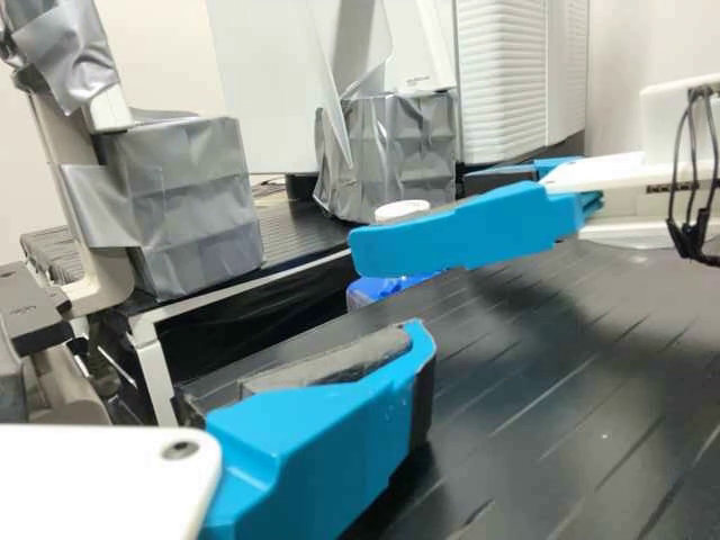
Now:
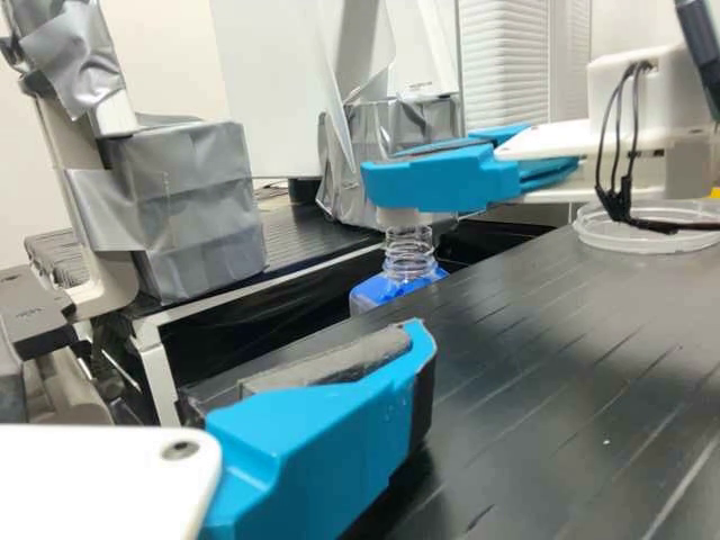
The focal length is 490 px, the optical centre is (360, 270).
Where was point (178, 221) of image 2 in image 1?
[174, 216]
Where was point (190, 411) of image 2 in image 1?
[186, 408]
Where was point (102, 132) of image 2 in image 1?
[97, 127]
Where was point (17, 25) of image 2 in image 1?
[9, 19]
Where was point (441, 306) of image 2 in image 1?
[439, 303]
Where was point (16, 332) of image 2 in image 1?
[12, 329]
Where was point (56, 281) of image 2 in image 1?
[52, 278]
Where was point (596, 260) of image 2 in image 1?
[594, 255]
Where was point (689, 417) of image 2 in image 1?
[687, 412]
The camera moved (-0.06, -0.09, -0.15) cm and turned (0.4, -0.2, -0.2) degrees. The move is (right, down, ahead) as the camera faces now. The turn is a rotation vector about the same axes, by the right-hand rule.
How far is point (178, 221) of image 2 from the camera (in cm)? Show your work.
Same point in image 1: (174, 216)
Lens distortion: small
Corrected for the turn = (174, 216) rotated by (-0.4, 0.2, 0.2) degrees = (176, 219)
Parallax in x = 176 - 178 = -2 px, too small to triangulate
Depth ≈ 32.5 cm
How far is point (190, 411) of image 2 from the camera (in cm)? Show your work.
Same point in image 1: (186, 408)
Lens distortion: small
Corrected for the turn = (186, 408) rotated by (-0.4, 0.2, 0.2) degrees = (187, 411)
Parallax in x = 187 - 190 = -3 px, too small to triangulate
Depth ≈ 20.5 cm
